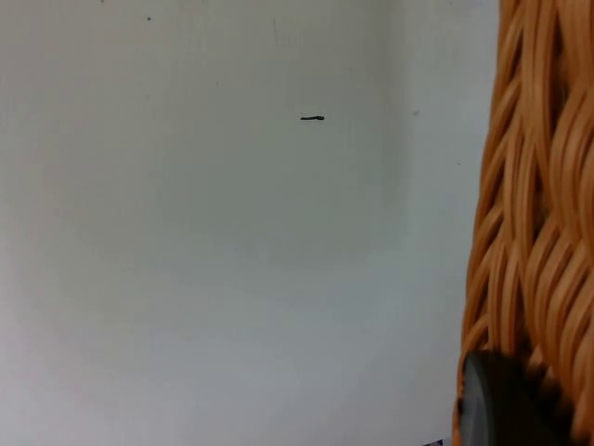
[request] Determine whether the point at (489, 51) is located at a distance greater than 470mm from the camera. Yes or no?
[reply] no
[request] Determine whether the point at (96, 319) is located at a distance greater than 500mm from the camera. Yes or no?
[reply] no
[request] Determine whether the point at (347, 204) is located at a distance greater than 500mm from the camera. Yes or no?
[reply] no
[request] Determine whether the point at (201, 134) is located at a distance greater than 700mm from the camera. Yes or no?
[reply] no
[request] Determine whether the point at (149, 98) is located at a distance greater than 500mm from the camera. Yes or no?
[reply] no
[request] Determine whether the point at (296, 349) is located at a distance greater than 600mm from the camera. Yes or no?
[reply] no
